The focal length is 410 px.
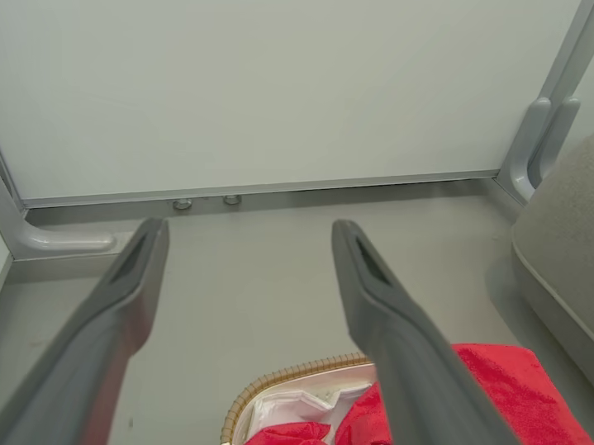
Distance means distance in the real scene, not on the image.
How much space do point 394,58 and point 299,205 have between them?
1.095 feet

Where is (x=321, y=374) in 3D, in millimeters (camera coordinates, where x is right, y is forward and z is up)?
(25, 421, -155)

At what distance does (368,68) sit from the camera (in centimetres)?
66.1

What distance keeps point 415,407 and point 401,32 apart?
2.197 ft

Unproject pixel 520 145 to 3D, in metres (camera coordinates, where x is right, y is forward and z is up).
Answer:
(0.433, 0.836, 0.151)

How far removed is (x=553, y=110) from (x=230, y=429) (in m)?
0.812

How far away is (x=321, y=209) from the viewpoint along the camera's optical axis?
850 mm

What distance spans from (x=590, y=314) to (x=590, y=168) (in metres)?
0.180

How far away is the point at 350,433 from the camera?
1.325 ft

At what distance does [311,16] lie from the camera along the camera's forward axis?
58.2 cm

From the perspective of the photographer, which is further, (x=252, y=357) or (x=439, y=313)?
(x=439, y=313)

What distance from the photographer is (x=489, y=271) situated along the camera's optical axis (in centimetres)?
76.6

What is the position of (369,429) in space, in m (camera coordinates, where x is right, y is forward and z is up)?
(0.066, 0.382, -0.189)

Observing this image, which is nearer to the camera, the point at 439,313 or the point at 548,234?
the point at 548,234

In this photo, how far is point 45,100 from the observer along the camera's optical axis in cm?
54.8

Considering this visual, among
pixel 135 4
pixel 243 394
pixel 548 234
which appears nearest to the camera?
pixel 243 394

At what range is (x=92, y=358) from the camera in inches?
2.54

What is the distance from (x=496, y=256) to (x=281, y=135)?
17.94 inches

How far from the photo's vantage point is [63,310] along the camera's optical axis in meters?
0.590

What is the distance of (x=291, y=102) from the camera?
0.664 meters

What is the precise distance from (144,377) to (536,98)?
0.824m

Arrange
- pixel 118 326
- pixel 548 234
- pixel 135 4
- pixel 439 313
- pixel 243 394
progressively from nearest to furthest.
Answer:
pixel 118 326 → pixel 243 394 → pixel 135 4 → pixel 548 234 → pixel 439 313

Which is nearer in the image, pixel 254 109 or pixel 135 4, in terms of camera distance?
pixel 135 4
